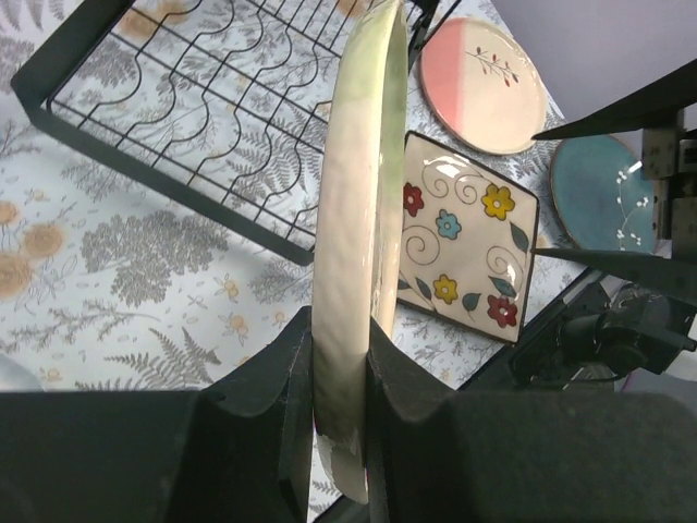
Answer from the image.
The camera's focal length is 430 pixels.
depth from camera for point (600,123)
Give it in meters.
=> 0.296 metres.
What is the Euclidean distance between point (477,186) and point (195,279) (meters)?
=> 0.359 metres.
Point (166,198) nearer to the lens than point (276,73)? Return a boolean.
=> True
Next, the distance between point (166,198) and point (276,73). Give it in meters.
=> 0.197 metres.
